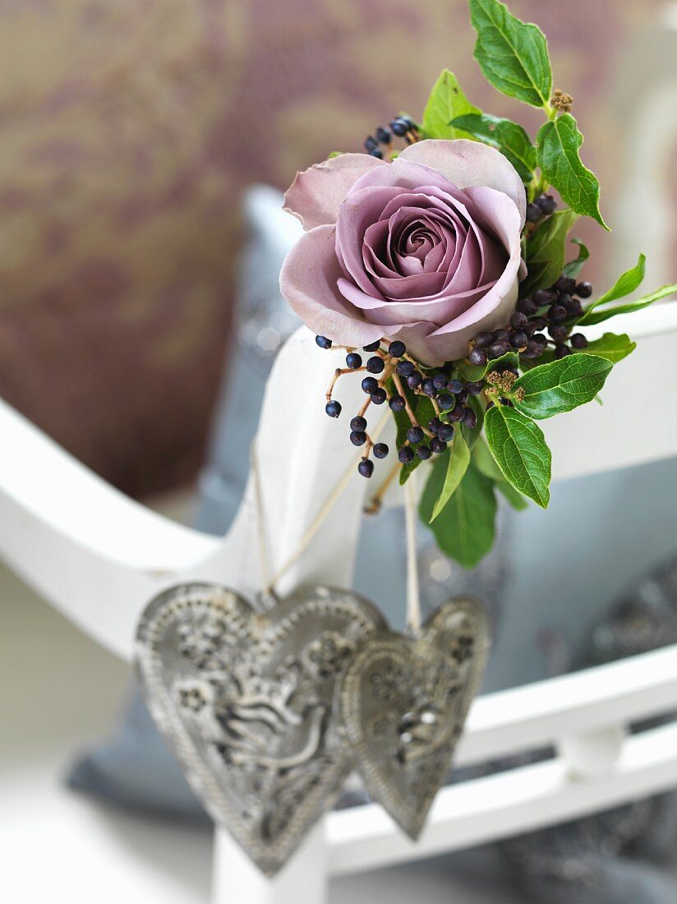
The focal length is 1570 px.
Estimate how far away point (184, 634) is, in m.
0.546
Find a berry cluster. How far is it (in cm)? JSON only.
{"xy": [398, 401], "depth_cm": 43.5}
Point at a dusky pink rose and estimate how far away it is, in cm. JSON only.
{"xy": [407, 247], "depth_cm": 42.3}
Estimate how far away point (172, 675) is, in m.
0.554
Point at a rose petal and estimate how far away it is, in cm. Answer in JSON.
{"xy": [468, 166], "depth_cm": 42.9}
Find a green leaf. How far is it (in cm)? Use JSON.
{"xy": [568, 166], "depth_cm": 44.0}
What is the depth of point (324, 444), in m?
0.492
